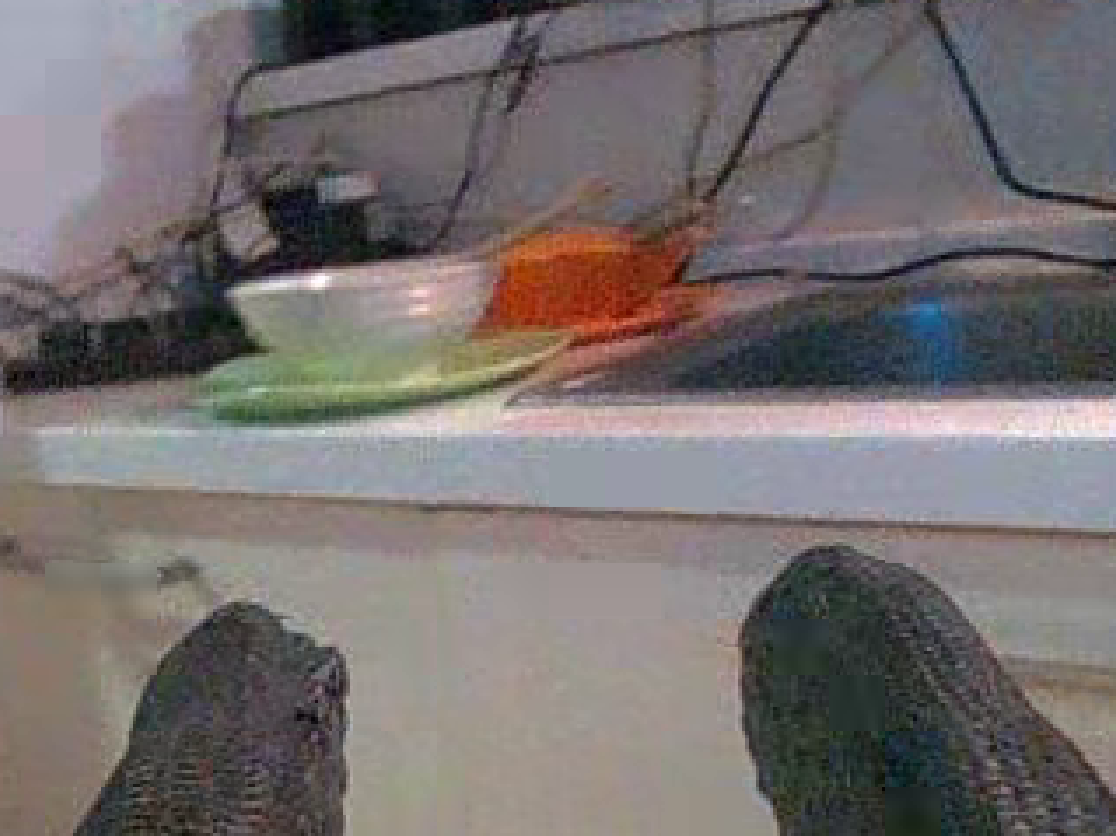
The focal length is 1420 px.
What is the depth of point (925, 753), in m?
0.076
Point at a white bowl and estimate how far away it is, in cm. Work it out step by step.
Pixel: (393, 309)
Opposite edges: (250, 328), (486, 299)
Apparent size = √((486 - 250)² + (328 - 299)²) = 238 px
Actual size ≈ 13.4 cm
Distance = focal length × actual size / apparent size = 1420 × 13.4 / 238 = 79.9 cm
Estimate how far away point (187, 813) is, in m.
0.073
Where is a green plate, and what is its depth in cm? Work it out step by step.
Pixel: (253, 390)
Opposite edges: (196, 393), (538, 364)
Apparent size = √((538 - 196)² + (393 - 364)²) = 343 px
Actual size ≈ 19.7 cm
Distance = focal length × actual size / apparent size = 1420 × 19.7 / 343 = 81.6 cm
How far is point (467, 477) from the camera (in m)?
0.673
